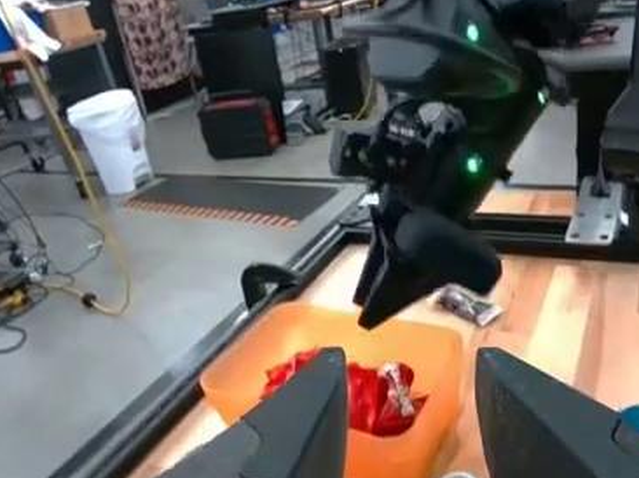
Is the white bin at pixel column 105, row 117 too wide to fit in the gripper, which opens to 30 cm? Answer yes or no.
Yes.
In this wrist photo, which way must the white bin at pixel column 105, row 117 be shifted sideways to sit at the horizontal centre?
Right.
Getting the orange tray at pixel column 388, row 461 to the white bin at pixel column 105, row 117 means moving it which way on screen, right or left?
Left.
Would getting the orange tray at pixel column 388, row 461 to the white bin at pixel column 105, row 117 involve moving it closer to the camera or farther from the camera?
Farther.
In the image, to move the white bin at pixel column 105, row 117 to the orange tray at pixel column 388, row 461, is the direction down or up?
Down.
